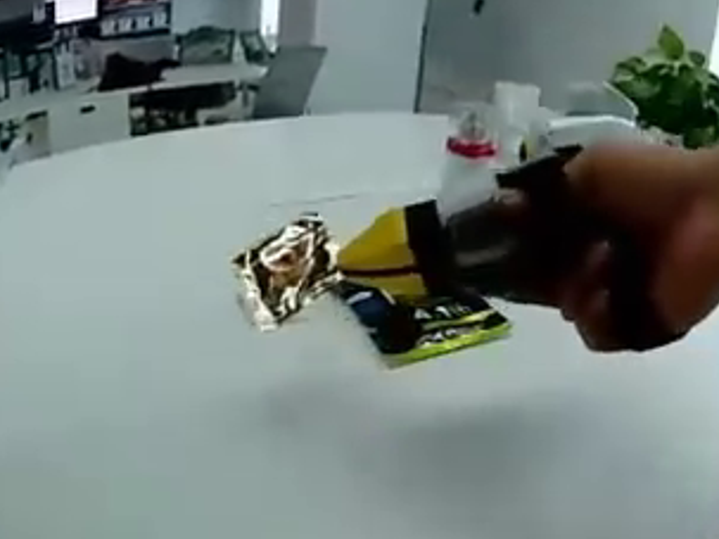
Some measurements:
Q1. Tell which is farther away: point (300, 476) or point (480, 343).
A1. Point (480, 343)

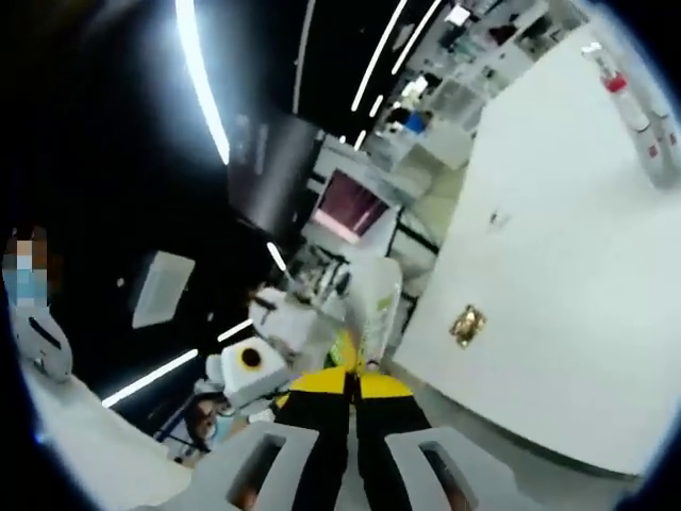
Q2. Tell which is farther away: point (446, 177) or point (483, 391).
A2. Point (446, 177)

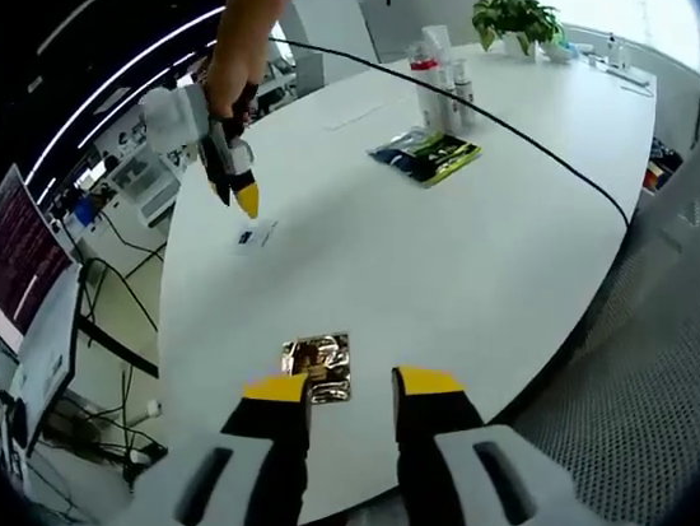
Q3. Tell which is farther away: point (533, 54) or point (483, 350).
A3. Point (533, 54)

